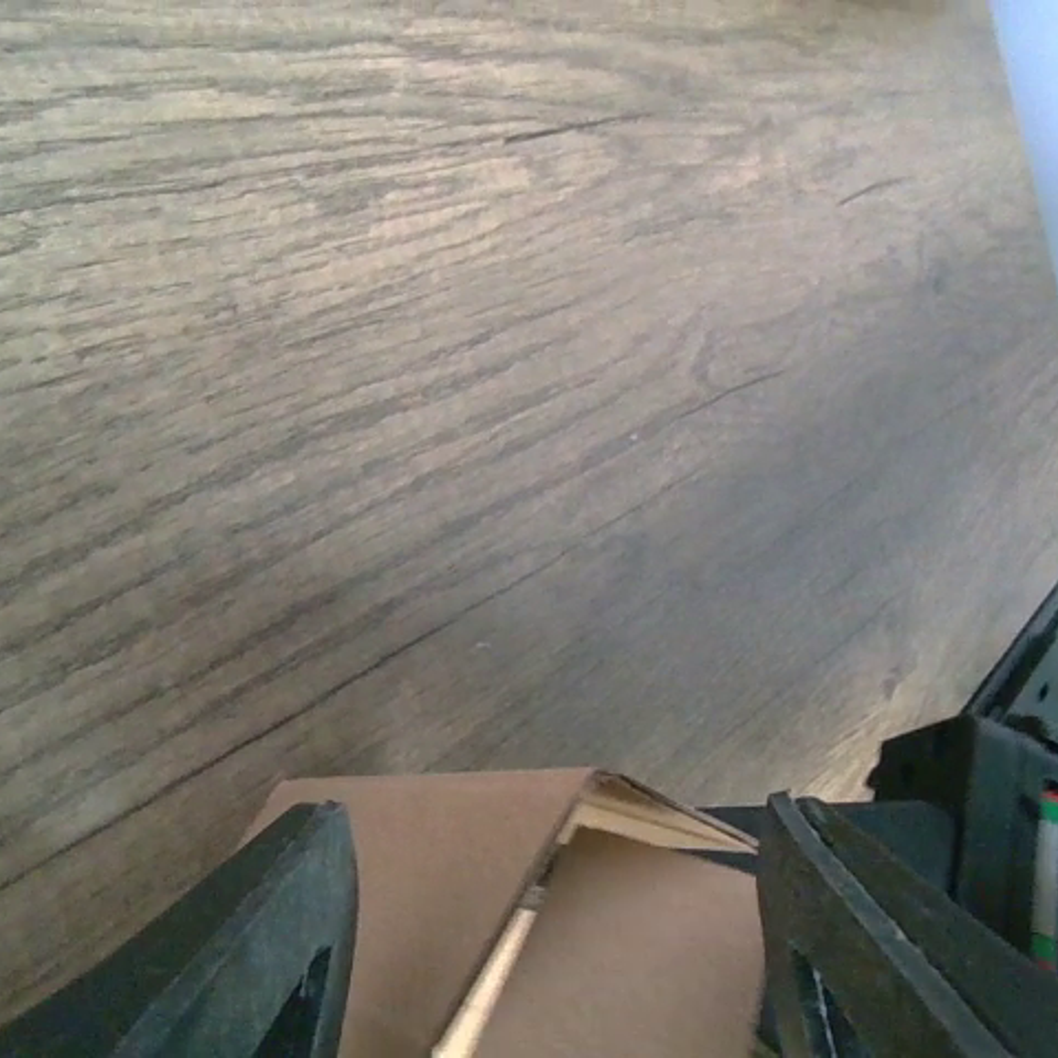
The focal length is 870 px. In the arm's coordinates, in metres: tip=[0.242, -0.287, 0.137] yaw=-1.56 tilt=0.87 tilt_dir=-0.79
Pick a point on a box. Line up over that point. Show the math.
Box: at (479, 913)
Going straight down, the gripper lands at: (189, 750)
Gap right in the image ~ -0.001 m
Gap up in the image ~ -0.010 m
Image right, in the arm's axes = (cos(yaw), sin(yaw)) = (cos(-1.56), sin(-1.56)) = (0.011, -1.000)
Image up, in the arm's axes = (-sin(yaw), cos(yaw)) = (1.000, 0.011)
Move = gap right * image right + gap up * image up = -0.001 * (0.011, -1.000) + (-0.010) * (1.000, 0.011) = (-0.010, 0.001) m
Goal = tip + move = (0.242, -0.287) + (-0.010, 0.001) = (0.232, -0.286) m
Distance to move = sqrt((-0.010)**2 + 0.001**2) = 0.010 m
Already lined up (within 0.02 m)? 0.010 < 0.02, so yes
